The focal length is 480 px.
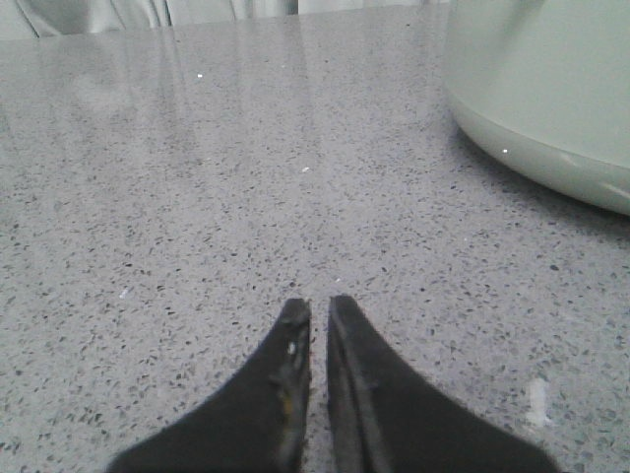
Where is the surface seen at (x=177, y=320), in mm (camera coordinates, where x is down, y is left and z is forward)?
(39, 52, 185)

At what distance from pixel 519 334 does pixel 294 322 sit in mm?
106

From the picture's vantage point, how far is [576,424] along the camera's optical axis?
0.465 feet

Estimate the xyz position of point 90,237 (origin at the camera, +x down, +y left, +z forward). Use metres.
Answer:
(0.010, 0.108, 0.233)

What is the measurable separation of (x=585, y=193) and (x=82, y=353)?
194 millimetres

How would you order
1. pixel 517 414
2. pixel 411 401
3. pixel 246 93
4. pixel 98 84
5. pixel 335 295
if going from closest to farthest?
pixel 411 401 < pixel 517 414 < pixel 335 295 < pixel 246 93 < pixel 98 84

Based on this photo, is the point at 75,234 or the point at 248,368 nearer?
the point at 248,368

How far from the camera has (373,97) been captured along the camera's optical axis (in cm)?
35.9

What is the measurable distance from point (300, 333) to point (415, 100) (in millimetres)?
286

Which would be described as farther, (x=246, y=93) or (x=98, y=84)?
(x=98, y=84)

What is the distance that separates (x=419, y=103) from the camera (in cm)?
34.0

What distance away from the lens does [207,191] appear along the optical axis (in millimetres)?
261

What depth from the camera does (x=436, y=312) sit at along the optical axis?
180 millimetres

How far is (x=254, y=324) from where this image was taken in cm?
18.1

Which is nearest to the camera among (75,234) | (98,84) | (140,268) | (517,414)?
(517,414)

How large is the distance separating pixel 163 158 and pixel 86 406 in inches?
6.76

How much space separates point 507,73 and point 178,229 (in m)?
0.160

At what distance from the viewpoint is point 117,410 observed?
0.509 ft

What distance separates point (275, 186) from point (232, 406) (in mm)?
199

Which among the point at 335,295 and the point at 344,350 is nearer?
the point at 344,350

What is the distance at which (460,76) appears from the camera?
0.217 m

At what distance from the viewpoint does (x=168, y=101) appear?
38.0 centimetres

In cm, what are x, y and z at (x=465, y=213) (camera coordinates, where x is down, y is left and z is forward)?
(-0.2, -7.1, 23.0)
